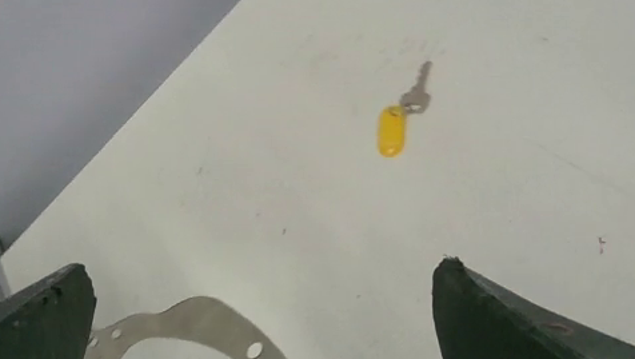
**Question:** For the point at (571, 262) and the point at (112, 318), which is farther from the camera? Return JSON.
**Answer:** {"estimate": "point at (112, 318)"}

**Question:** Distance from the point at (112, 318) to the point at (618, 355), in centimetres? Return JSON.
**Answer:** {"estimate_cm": 51.7}

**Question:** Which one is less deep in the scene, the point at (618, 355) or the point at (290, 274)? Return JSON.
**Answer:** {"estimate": "point at (618, 355)"}

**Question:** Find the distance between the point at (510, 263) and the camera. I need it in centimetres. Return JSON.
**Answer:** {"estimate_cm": 39.9}

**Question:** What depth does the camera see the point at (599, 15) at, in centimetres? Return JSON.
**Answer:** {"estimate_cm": 46.8}

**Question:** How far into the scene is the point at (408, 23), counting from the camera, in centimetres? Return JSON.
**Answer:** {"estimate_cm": 55.3}

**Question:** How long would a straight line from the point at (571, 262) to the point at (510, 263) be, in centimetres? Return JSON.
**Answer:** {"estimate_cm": 3.7}

